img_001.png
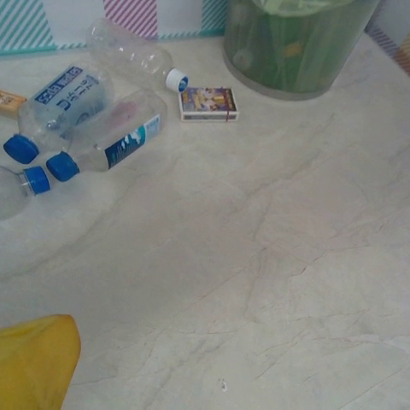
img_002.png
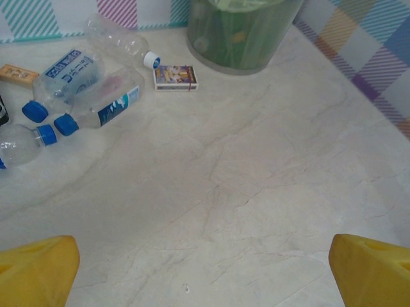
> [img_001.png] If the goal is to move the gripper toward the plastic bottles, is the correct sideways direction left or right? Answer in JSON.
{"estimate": "left"}
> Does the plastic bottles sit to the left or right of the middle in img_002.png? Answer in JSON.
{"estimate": "left"}
